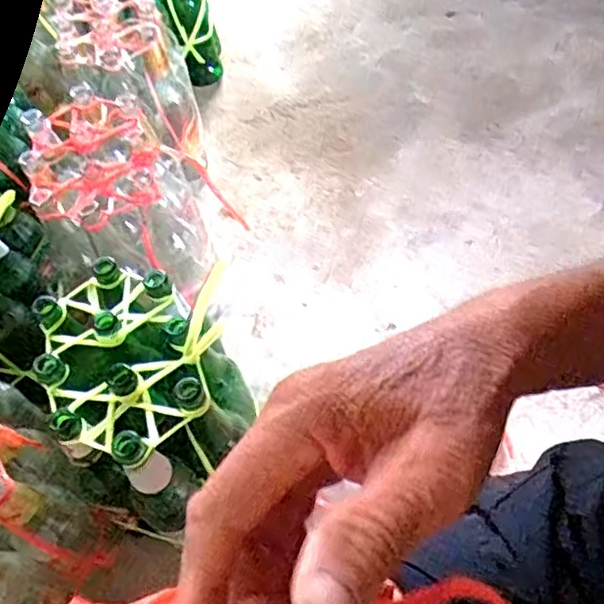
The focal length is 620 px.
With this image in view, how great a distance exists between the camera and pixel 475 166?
1.084 m

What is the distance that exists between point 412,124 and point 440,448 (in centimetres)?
104.4

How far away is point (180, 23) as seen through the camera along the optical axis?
116.0 cm

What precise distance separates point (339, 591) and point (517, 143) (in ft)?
3.532

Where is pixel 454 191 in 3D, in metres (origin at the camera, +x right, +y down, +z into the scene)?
(0.256, -0.186, 1.046)

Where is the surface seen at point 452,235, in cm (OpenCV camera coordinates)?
(24.1, -10.8, 100.3)

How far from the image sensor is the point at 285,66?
4.254 ft

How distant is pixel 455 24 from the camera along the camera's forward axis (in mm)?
1320

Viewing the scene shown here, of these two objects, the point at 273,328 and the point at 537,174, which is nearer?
the point at 273,328

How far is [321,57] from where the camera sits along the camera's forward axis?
1.306 m

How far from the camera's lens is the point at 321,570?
7.13 inches

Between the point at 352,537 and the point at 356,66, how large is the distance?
124.6 cm

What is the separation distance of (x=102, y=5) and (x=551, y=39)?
85.7 centimetres

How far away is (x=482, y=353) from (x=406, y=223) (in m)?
0.818

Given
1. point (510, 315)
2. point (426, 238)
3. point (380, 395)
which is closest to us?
point (380, 395)

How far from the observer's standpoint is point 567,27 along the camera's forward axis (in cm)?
125.0

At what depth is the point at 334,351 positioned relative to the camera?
0.907 m

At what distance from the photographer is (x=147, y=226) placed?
793mm

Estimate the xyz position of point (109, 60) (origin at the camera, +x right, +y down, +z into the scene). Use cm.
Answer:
(-27.5, -34.5, 89.2)

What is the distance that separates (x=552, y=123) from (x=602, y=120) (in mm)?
93

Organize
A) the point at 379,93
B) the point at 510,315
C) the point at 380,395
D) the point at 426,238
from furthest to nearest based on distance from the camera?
the point at 379,93
the point at 426,238
the point at 510,315
the point at 380,395

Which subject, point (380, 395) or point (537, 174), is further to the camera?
point (537, 174)

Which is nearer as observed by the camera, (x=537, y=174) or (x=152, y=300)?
(x=152, y=300)
